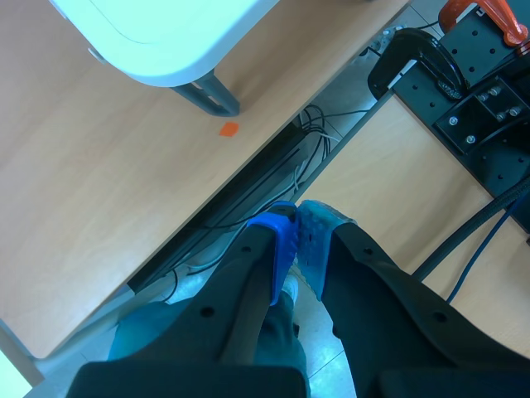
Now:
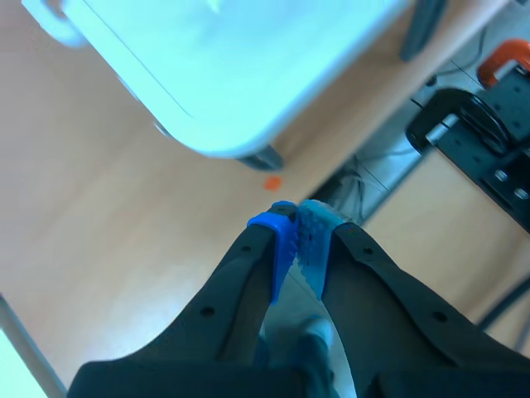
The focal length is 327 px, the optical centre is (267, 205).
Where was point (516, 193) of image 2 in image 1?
[466, 139]
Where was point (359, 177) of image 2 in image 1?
[326, 134]
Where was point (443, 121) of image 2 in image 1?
[403, 68]
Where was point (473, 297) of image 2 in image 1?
[421, 240]
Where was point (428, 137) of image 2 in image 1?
[389, 85]
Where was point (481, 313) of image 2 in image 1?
[428, 255]
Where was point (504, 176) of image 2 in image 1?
[456, 121]
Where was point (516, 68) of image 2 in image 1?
[475, 11]
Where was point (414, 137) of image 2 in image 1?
[375, 86]
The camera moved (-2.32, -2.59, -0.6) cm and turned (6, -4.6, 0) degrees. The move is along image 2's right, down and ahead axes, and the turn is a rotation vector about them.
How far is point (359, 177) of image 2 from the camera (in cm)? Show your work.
Same point in image 1: (326, 134)
Lens distortion: small
Corrected for the turn = (326, 134) rotated by (-6, 4.6, 0) degrees = (352, 168)
Disparity in y = 168 - 177 = -9 px, too small to triangulate
Depth ≈ 100.6 cm
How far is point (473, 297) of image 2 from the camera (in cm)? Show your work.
Same point in image 1: (421, 240)
Lens distortion: small
Corrected for the turn = (421, 240) rotated by (-6, 4.6, 0) degrees = (458, 277)
Disparity in y = 277 - 297 = -20 px
Pixels from centre = 277 - 205 = 72 px
Depth = (focal length * move down - pixels from centre * move ahead) / disparity = (327 * (-2.59) - 72 * (-0.6)) / (-20) = (-846.93 - (-43.2)) / (-20) = -803.73 / (-20) = 40.2 cm
